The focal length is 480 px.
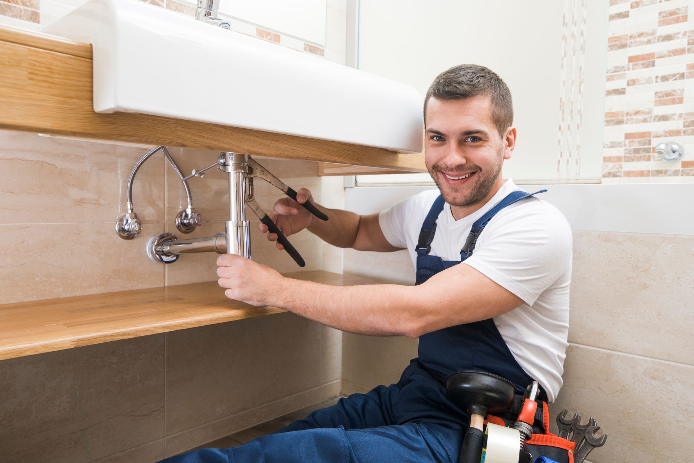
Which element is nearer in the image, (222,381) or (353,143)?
(353,143)

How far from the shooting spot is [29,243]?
1.02 meters

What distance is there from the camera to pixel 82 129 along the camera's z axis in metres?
0.65

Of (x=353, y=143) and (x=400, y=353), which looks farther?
(x=400, y=353)

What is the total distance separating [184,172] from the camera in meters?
1.25

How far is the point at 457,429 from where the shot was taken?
3.11 feet

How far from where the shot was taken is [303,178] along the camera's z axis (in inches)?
61.8

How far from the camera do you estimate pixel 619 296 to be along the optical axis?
1.10 metres

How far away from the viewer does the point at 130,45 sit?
64 centimetres

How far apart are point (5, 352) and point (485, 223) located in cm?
91

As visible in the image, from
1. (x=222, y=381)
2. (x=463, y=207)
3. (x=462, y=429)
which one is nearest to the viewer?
(x=462, y=429)

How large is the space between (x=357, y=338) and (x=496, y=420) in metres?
0.82

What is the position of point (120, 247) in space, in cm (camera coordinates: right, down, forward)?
(-55, 4, 116)

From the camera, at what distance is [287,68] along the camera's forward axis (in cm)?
82

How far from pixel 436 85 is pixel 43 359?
106 cm

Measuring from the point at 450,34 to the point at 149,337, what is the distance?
48.2 inches

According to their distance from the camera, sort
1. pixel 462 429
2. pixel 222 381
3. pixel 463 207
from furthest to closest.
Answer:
pixel 222 381 > pixel 463 207 > pixel 462 429

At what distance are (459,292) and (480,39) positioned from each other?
0.85 meters

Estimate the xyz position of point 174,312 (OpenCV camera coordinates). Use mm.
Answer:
(-352, 165, 973)

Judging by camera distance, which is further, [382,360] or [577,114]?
[382,360]

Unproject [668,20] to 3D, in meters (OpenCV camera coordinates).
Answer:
(0.71, -0.46, 1.04)

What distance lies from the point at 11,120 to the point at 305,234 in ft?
3.49

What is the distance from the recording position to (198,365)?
1322 mm
